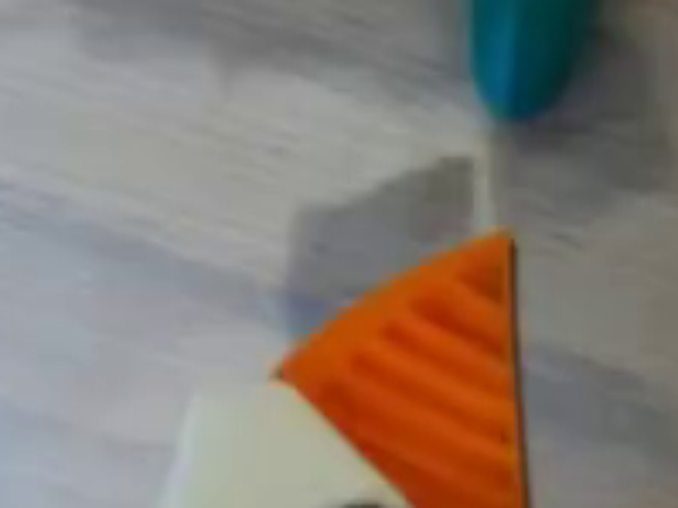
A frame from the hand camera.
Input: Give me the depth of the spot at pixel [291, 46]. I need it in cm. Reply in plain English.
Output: Maybe 31.4 centimetres.
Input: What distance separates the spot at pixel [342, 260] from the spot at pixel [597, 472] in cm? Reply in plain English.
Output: 8.8 centimetres
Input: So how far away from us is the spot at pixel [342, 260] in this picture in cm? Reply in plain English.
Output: About 32.0 centimetres.
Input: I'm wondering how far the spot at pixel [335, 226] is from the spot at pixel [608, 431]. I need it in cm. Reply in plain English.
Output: Roughly 9.0 centimetres in a straight line.
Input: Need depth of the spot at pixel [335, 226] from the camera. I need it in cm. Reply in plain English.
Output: About 31.9 centimetres.
